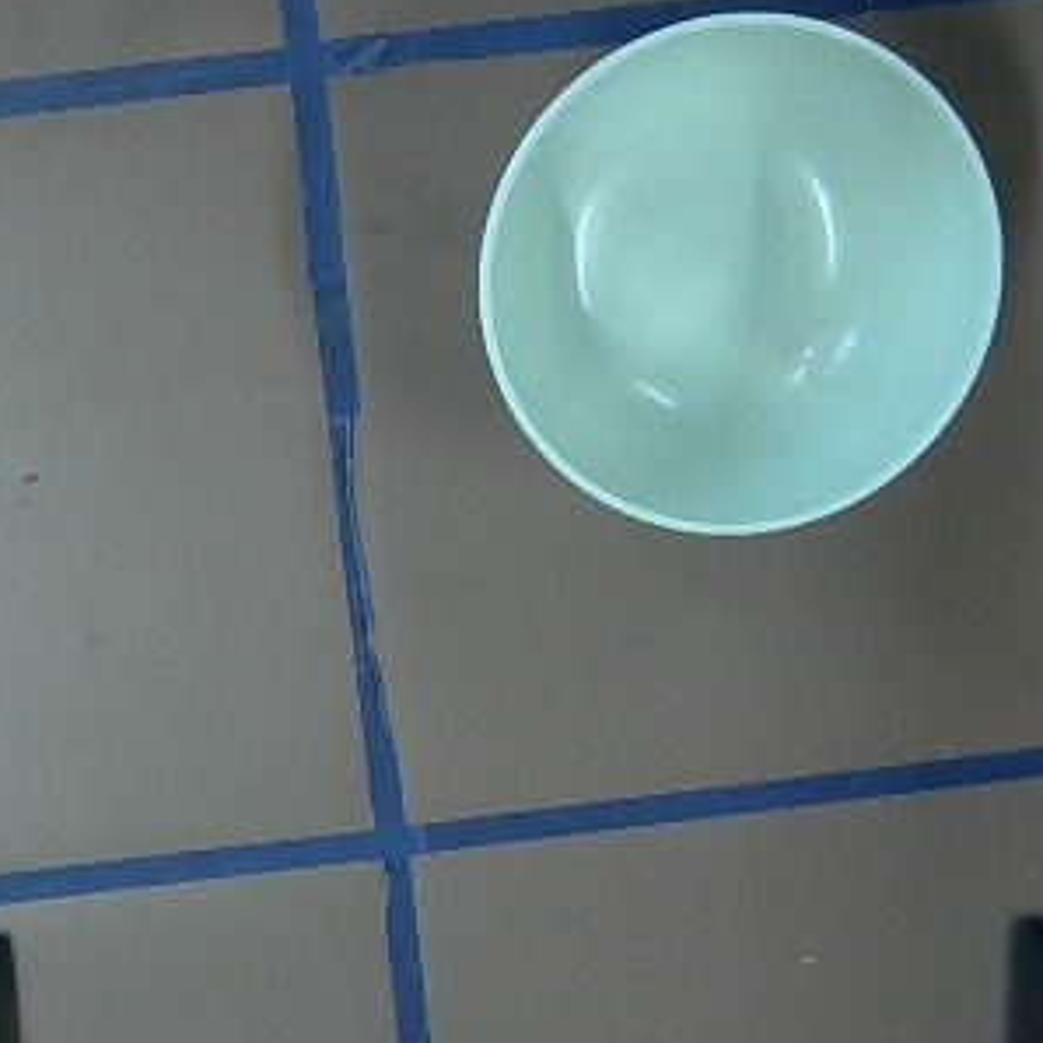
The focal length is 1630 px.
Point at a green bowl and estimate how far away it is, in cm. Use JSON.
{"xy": [736, 278], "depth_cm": 46.8}
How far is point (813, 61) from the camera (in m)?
0.420
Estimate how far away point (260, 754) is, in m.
0.499
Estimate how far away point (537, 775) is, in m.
0.504
